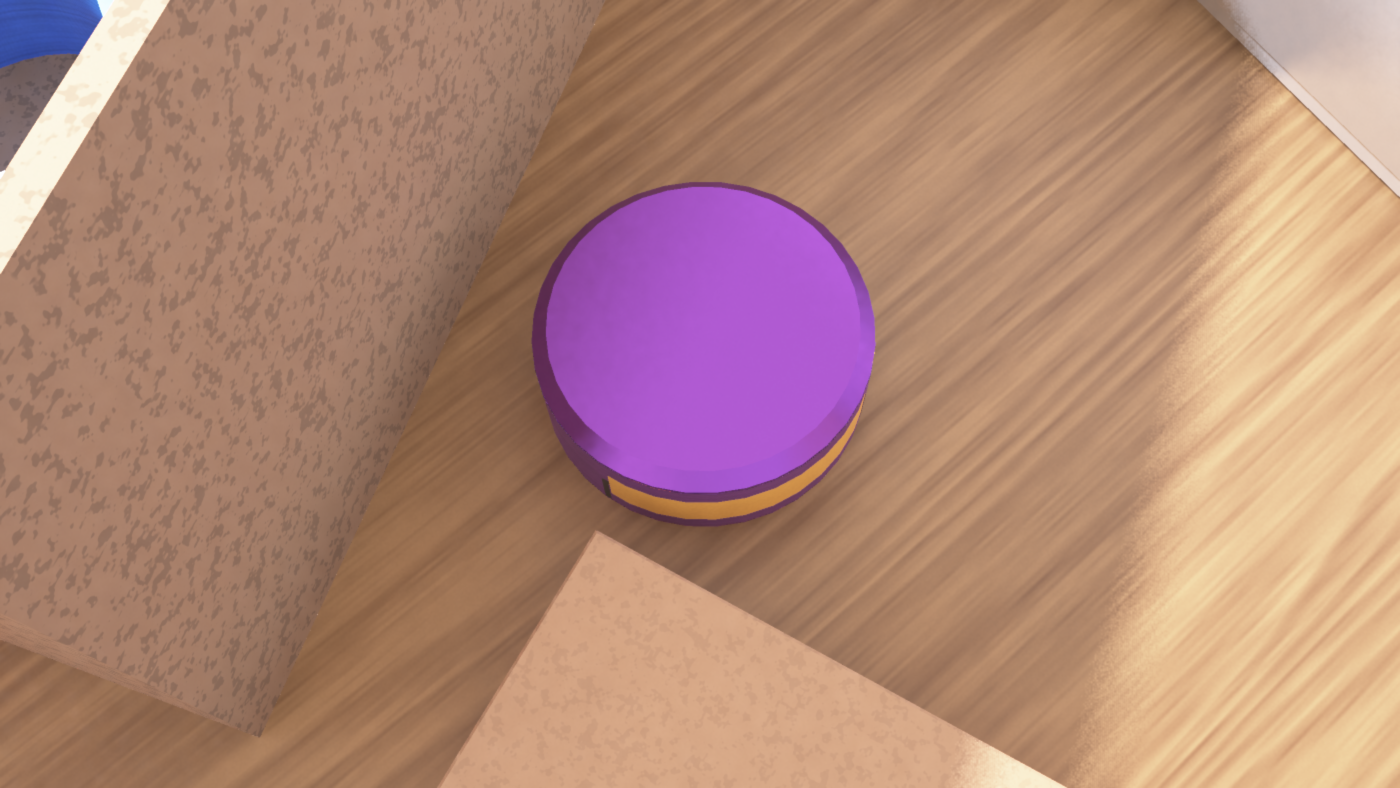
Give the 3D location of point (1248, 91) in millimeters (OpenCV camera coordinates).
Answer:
(160, -88, 397)

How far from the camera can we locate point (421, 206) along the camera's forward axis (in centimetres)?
32.4

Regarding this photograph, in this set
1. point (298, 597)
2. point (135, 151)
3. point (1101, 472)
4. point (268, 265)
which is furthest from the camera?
point (1101, 472)

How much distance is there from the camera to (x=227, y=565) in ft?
0.93

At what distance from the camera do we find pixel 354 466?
0.33 meters

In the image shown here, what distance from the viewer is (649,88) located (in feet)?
1.31

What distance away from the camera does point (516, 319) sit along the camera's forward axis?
37.2 cm

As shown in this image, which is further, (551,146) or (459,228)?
(551,146)

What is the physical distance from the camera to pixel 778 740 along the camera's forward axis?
0.990 feet

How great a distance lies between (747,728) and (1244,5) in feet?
0.82

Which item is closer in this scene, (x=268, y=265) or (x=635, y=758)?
(x=268, y=265)

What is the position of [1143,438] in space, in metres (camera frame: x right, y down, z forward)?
(0.116, 0.012, 0.356)

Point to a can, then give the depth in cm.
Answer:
(704, 352), 32.9 cm

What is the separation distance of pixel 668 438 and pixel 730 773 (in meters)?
0.08

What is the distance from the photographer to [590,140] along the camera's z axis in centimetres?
39.4

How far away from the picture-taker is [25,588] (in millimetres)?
216

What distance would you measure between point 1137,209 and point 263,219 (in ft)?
0.80

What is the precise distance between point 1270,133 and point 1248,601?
0.459ft
